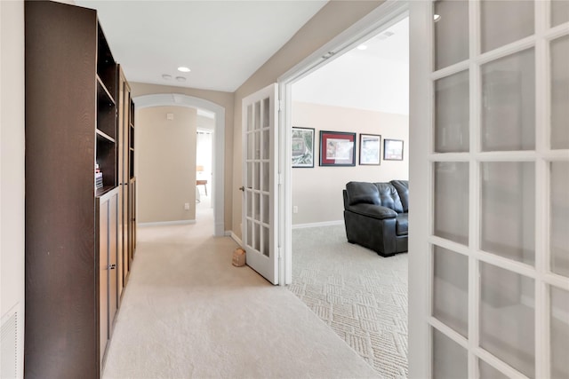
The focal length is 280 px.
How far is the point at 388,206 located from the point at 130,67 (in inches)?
161

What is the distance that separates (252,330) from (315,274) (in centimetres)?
126

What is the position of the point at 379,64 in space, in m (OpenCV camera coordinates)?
(1.67, -2.21, 4.91)

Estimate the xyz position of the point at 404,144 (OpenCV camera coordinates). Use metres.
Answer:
(2.77, -1.05, 6.44)

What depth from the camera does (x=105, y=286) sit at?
1687mm

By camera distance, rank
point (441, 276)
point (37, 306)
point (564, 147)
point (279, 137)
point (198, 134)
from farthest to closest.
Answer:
1. point (198, 134)
2. point (279, 137)
3. point (37, 306)
4. point (441, 276)
5. point (564, 147)

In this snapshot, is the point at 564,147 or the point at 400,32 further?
the point at 400,32

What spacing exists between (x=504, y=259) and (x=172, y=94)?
4507 millimetres

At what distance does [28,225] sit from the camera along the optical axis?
1.32m

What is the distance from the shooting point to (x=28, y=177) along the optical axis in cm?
130

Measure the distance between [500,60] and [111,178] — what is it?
2.49 meters

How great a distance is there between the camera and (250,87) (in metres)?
3.86

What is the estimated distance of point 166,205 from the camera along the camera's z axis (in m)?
5.53

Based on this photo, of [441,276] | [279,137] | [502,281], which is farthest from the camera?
[279,137]

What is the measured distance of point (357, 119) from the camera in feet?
19.3

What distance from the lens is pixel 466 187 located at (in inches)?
40.4

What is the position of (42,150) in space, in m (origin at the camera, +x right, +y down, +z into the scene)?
(-1.15, -0.19, 1.32)

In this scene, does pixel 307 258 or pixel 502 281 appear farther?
pixel 307 258

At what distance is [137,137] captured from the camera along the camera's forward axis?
5238 mm

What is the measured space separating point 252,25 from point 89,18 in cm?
139

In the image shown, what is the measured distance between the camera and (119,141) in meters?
2.31

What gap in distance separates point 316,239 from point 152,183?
10.9ft

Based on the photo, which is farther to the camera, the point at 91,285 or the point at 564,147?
the point at 91,285
